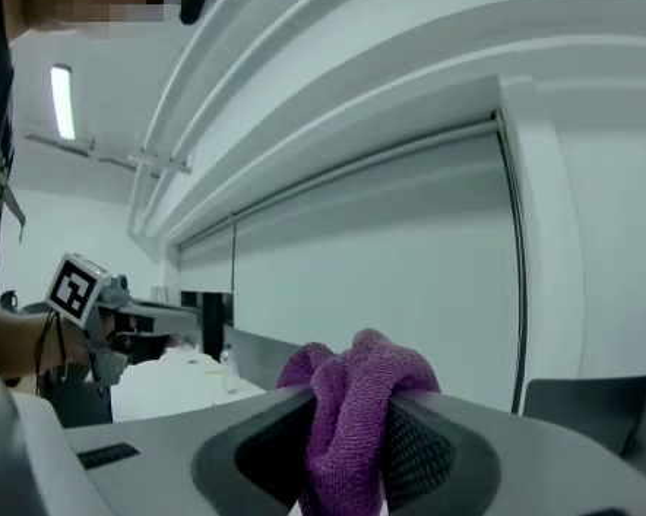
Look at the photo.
Input: How far is point [504, 373] from point [314, 316] in m?
Output: I get 0.828 m.
Input: Tell me the distance from the viewpoint to point [538, 143]. In m, please.
Output: It's roughly 0.356 m from the lens.
Input: depth of point [167, 221] relative to point [217, 95], how much more
In m, please.
Output: Roughly 1.515 m farther from the camera.
Input: Is point [217, 290] at less than 3 m from the camera? True or false?
Output: True
Input: Work out how far point [427, 123] is from the camera's viewpoint. In m, please.
Output: It's roughly 0.694 m from the lens.
